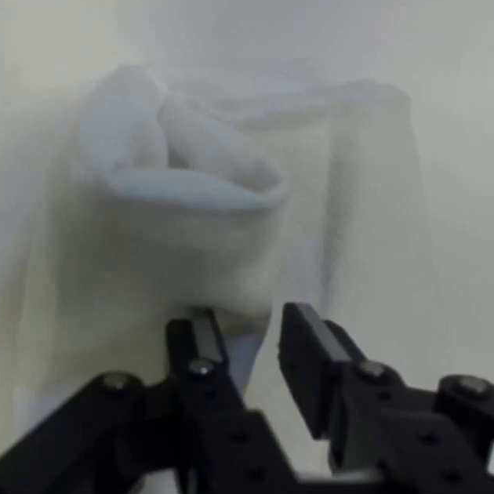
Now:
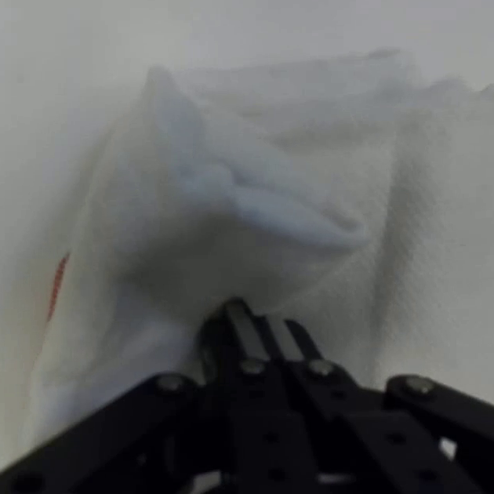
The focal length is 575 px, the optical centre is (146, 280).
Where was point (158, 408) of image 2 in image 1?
on the gripper
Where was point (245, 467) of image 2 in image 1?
on the gripper
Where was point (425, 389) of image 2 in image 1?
on the gripper
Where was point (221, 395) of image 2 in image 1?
on the gripper
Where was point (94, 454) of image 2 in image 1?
on the gripper
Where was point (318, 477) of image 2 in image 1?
on the gripper
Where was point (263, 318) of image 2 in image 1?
moved
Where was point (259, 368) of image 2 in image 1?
on the gripper
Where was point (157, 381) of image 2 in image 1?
on the gripper
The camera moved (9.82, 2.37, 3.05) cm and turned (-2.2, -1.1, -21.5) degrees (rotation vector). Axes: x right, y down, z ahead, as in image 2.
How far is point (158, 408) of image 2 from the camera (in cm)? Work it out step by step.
Same point in image 1: it moves with the camera, so can't triangulate
Estimated depth ≈ 11.2 cm
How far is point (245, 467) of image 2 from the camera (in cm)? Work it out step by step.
Same point in image 1: it moves with the camera, so can't triangulate
Estimated depth ≈ 9.0 cm
